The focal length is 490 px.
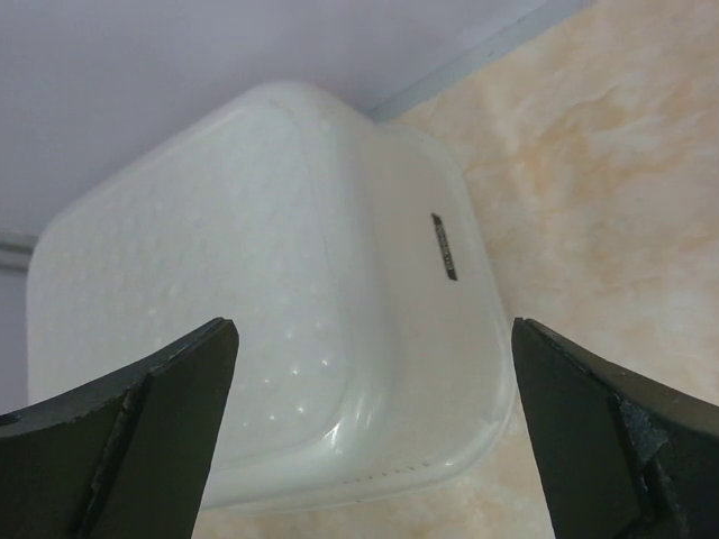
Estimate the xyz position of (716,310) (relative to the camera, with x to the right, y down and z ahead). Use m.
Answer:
(0.207, 0.024, 0.274)

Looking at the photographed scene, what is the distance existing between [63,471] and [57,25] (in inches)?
12.31

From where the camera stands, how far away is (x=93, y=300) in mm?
325

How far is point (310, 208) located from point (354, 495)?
240 mm

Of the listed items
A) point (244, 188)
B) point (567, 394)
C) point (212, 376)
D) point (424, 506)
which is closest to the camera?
point (567, 394)

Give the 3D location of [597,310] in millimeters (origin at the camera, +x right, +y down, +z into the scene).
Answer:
(152, 26, 306)

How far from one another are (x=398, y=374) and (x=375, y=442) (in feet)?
0.11

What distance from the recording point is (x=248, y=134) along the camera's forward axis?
27.4 cm

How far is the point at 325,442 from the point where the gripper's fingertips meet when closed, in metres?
0.10

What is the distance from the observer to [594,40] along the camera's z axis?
0.33m

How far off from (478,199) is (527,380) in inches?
9.57

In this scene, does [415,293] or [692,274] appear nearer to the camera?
[415,293]

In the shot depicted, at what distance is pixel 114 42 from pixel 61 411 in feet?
1.00

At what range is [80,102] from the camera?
1.139ft

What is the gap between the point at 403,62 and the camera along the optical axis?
15.22 inches

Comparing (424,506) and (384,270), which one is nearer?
(384,270)

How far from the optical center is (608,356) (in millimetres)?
299

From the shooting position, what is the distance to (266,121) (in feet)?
0.88

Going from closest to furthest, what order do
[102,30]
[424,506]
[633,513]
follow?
[633,513], [102,30], [424,506]

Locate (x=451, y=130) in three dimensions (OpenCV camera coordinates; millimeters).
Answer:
(72, -108, 376)

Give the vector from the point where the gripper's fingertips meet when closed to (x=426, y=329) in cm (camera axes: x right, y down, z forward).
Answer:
(3.2, 1.3, 11.0)

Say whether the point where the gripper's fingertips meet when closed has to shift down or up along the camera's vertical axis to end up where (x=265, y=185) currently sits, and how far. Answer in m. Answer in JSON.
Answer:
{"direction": "up", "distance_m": 0.064}

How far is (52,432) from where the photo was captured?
6.6cm

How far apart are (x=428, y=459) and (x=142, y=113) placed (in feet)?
1.07

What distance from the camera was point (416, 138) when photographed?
37.3 centimetres

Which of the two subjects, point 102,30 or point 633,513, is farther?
point 102,30

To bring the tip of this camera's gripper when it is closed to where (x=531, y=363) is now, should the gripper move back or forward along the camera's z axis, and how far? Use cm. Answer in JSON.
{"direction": "back", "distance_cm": 1.9}
